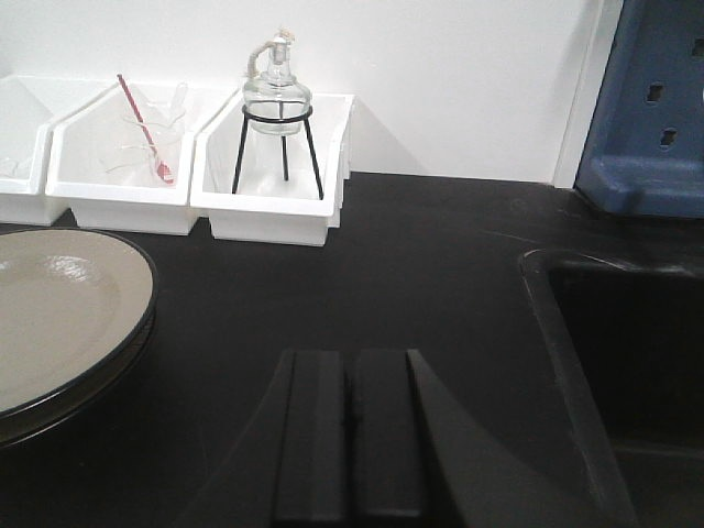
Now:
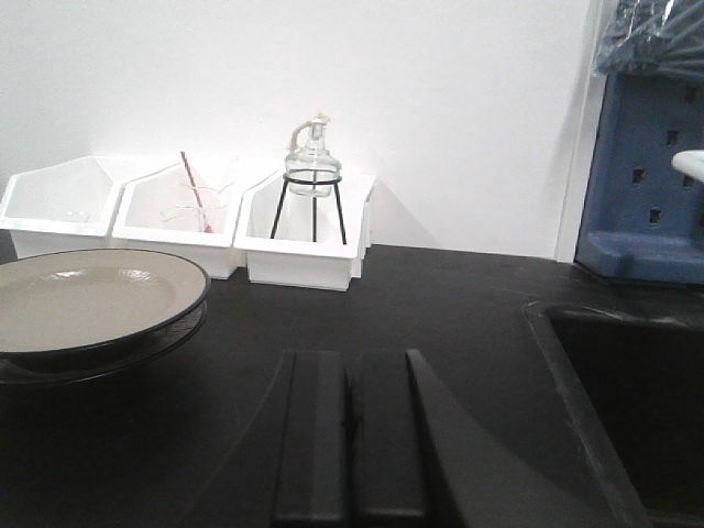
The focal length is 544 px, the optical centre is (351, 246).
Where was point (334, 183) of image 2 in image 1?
[304, 118]
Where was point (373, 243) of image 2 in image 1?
[352, 172]
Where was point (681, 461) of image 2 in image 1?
[670, 400]
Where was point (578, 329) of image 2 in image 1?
[577, 281]
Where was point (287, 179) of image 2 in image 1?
[248, 115]
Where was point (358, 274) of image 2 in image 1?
[335, 223]
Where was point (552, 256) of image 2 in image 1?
[550, 181]
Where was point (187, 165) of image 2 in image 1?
[128, 91]
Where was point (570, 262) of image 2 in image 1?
[569, 188]
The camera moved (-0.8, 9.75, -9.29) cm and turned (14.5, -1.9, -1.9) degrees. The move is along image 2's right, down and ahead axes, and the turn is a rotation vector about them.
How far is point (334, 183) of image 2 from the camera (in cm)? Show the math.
In image 1: (304, 118)
Lens distortion: small
Without the rotation = (304, 118) rotated by (-14.5, 1.9, 1.9) degrees = (325, 257)
Shift in y = 257 − 183 = 74 px
Pixels from centre = 257 − 246 = 11 px
Depth = (focal length × move down − pixels from centre × move ahead) / shift = (544 × 9.75 − 11 × (-9.29)) / 74 = (5304 − (-102.19)) / 74 = 5406.19 / 74 = 73.1 cm
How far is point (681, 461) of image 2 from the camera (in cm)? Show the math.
In image 1: (670, 400)
Lens distortion: small
Without the rotation = (670, 400) rotated by (-14.5, 1.9, 1.9) degrees = (726, 583)
Shift in y = 583 − 461 = 122 px
Pixels from centre = 583 − 246 = 337 px
Depth = (focal length × move down − pixels from centre × move ahead) / shift = (544 × 9.75 − 337 × (-9.29)) / 122 = (5304 − (-3130.73)) / 122 = 8434.73 / 122 = 69.1 cm
